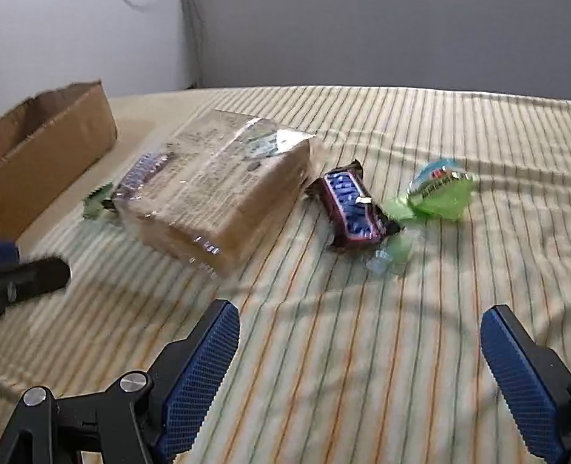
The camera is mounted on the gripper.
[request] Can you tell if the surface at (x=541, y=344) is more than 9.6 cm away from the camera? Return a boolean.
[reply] true
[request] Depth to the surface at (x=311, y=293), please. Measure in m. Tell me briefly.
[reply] Along the camera's viewing axis, the surface at (x=311, y=293) is 0.180 m out.
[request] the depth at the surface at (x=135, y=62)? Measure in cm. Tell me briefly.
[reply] The estimated depth of the surface at (x=135, y=62) from the camera is 63.1 cm.
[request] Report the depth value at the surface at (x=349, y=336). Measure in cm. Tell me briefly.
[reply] Looking through the camera, the surface at (x=349, y=336) is about 15.9 cm away.
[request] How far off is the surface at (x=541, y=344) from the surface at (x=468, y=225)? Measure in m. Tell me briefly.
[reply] A string stretched from the surface at (x=468, y=225) to the surface at (x=541, y=344) would measure 0.085 m.
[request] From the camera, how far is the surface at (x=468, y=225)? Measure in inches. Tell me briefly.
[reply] The estimated depth of the surface at (x=468, y=225) from the camera is 7.7 in.
